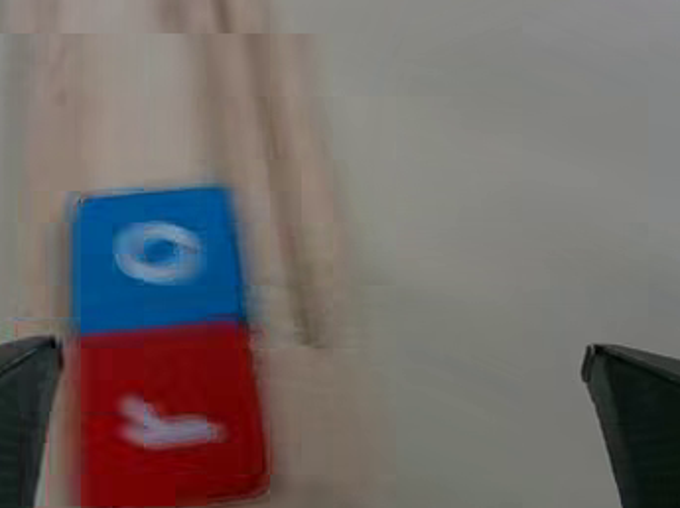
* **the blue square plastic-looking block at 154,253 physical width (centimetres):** 3.2
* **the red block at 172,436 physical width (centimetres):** 3.1
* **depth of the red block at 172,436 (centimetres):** 13.2
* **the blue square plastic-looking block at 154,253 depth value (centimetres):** 15.3
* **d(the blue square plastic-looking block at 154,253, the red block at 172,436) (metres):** 0.039
